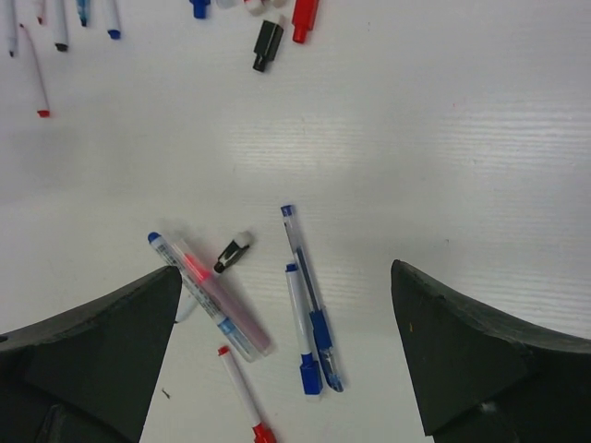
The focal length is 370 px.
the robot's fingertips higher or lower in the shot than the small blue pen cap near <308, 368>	higher
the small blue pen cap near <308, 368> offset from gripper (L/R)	right: 1.4 cm
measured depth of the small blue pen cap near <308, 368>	27.9 cm
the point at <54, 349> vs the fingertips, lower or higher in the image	lower
